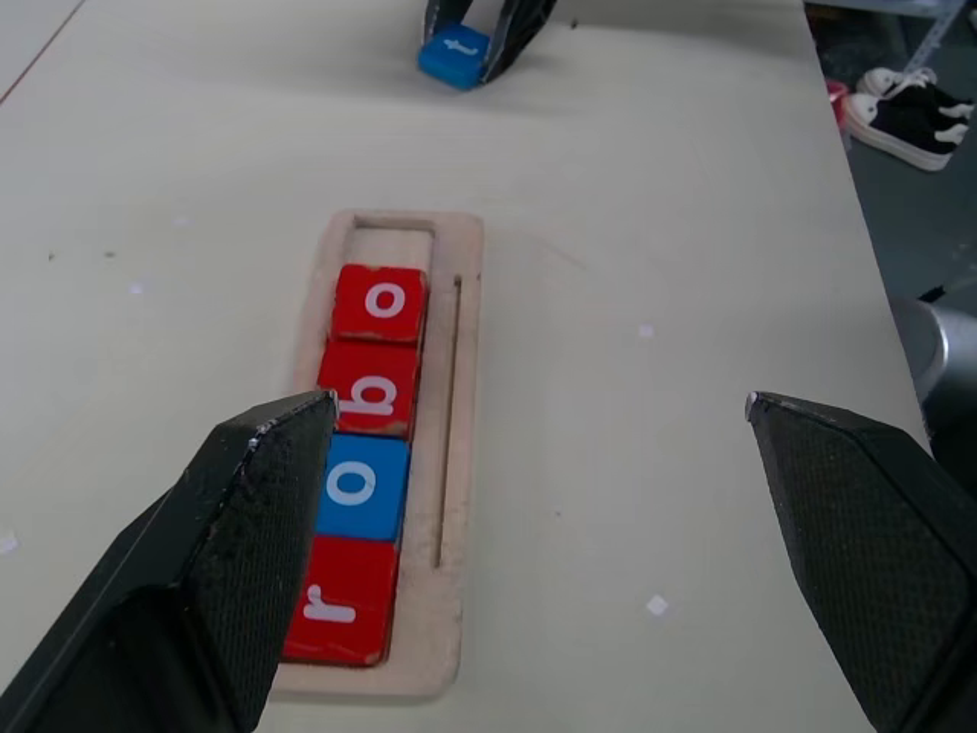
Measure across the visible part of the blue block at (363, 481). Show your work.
Real size ≈ 3.0 cm
Opposite edges: (357, 538), (368, 437)
Size in pixels = √((368 - 357)² + (538 - 437)²) = 102 px
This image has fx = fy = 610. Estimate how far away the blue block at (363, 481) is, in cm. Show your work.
Depth = focal length × real size / size in pixels = 610 × 3.0 / 102 = 17.9 cm
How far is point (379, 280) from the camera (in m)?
0.211
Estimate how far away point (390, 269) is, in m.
0.213
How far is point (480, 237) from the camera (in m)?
0.232
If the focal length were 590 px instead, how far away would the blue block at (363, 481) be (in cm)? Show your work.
Depth = focal length × real size / size in pixels = 590 × 3.0 / 102 = 17.4 cm
